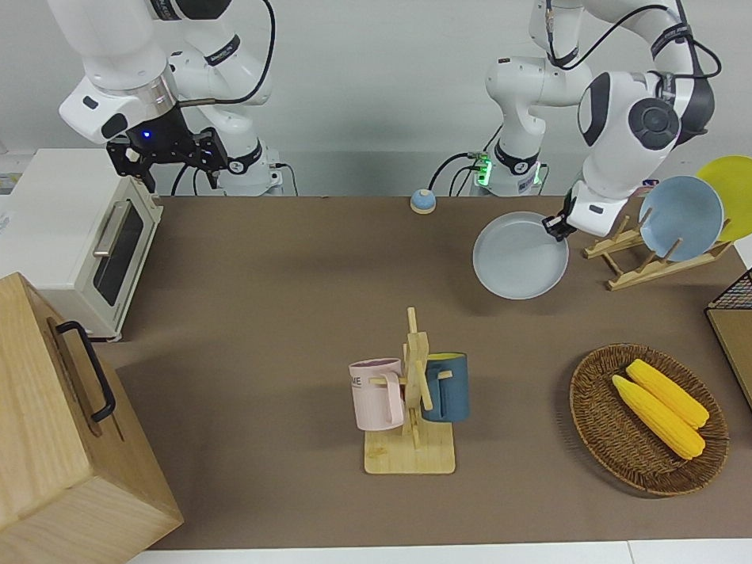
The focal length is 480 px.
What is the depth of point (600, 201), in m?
0.76
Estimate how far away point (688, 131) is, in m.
0.71
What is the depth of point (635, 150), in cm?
64.7
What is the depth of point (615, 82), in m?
0.70
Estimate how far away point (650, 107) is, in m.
0.64
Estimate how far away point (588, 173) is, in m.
0.74
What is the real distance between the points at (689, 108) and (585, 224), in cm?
20.9
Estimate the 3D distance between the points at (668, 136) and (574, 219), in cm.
17.2
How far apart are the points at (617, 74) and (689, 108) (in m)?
0.11
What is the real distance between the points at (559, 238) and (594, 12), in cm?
39.3
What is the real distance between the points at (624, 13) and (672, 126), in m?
0.26
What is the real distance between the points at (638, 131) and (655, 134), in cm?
2.2
